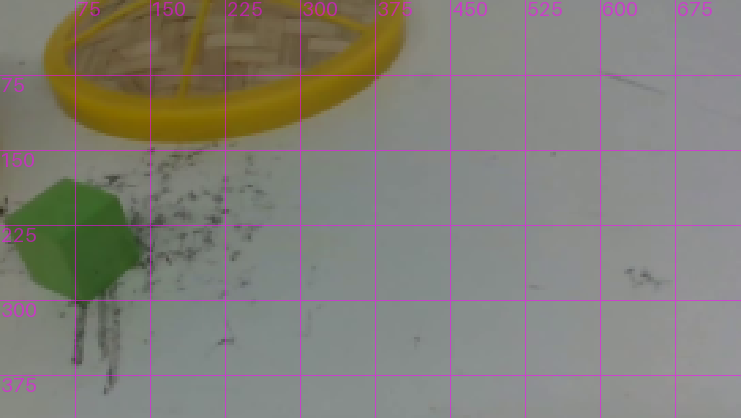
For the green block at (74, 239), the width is 0.049 m.
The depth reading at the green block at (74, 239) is 0.317 m.
